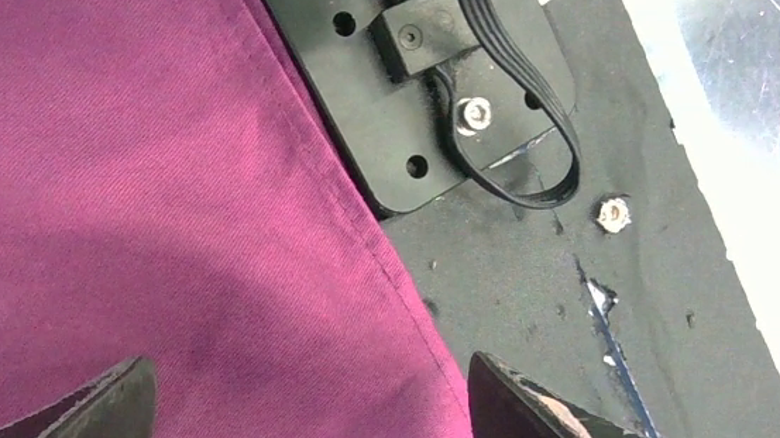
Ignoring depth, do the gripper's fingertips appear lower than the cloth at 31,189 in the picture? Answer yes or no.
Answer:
Yes
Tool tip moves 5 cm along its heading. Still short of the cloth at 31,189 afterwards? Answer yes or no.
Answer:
No
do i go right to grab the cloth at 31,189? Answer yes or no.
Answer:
No
